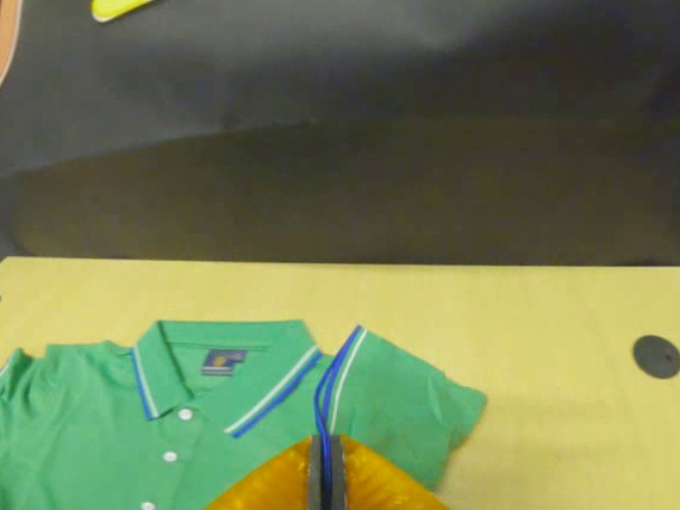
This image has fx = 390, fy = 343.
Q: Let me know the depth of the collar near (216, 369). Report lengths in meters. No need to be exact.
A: 0.28
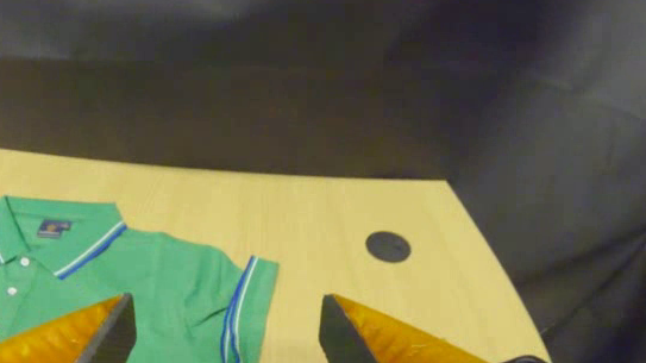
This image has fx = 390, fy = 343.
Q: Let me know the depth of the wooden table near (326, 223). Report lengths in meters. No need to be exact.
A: 0.45
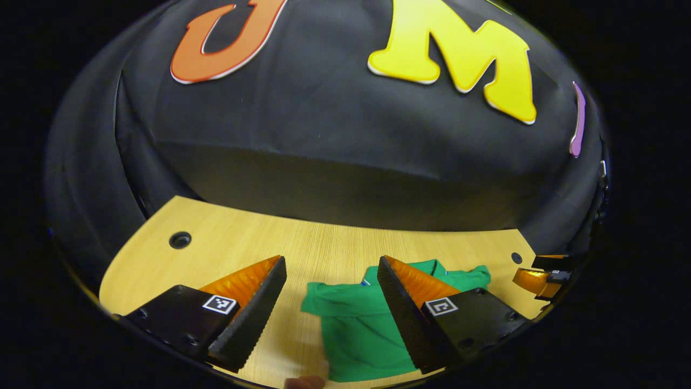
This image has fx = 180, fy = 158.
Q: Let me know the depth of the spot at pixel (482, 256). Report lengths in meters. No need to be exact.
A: 0.32
